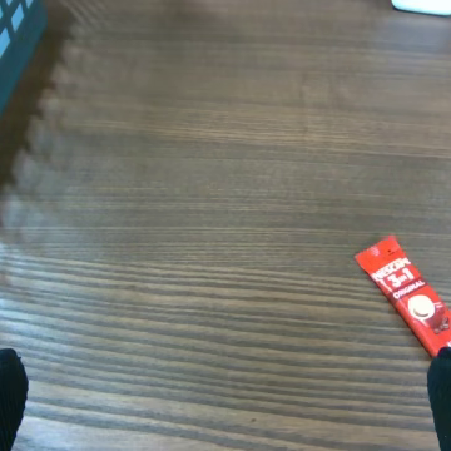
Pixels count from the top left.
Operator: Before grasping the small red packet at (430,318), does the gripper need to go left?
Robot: No
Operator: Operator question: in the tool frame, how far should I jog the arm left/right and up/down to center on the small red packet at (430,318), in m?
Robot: 0.132 m to the right / 0.098 m down
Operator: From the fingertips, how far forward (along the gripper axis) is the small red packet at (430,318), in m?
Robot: 0.140 m
